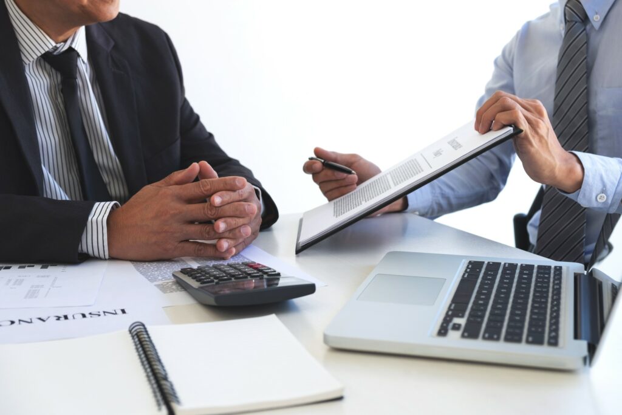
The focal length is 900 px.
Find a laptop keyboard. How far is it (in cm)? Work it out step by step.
Location: (506, 303)
Opposite edges: (447, 307), (560, 301)
Span in pixels = sqrt((560 - 447)**2 + (307 - 301)**2) = 113 px
Physical span ~ 10.4 cm
Distance = focal length * physical span / span in pixels = 900 * 10.4 / 113 = 82.8 cm
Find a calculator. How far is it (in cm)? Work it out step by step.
Location: (240, 284)
Opposite edges: (173, 276), (314, 287)
Span in pixels = sqrt((314 - 173)**2 + (287 - 276)**2) = 141 px
Physical span ~ 14.2 cm
Distance = focal length * physical span / span in pixels = 900 * 14.2 / 141 = 90.6 cm
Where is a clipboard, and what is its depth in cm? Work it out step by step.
Location: (411, 166)
Opposite edges: (297, 237), (514, 127)
Span in pixels = sqrt((514 - 297)**2 + (237 - 127)**2) = 243 px
Physical span ~ 29.9 cm
Distance = focal length * physical span / span in pixels = 900 * 29.9 / 243 = 110.7 cm
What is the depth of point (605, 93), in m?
1.38
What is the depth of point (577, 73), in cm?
137.5
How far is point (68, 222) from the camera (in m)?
1.06
